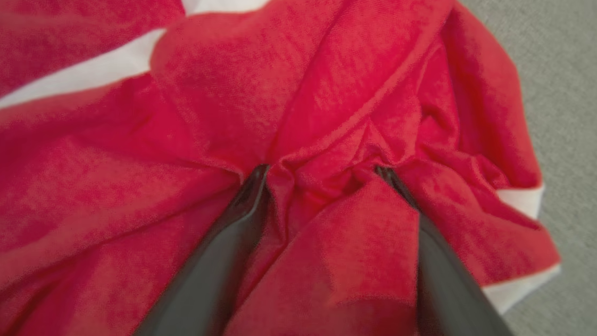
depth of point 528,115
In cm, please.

8.4 centimetres

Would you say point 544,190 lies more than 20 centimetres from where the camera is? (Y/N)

N

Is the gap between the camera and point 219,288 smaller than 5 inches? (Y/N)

Y

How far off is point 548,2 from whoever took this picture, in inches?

3.5 inches

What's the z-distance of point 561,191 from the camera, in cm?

7.9 centimetres

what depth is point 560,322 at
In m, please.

0.074 metres

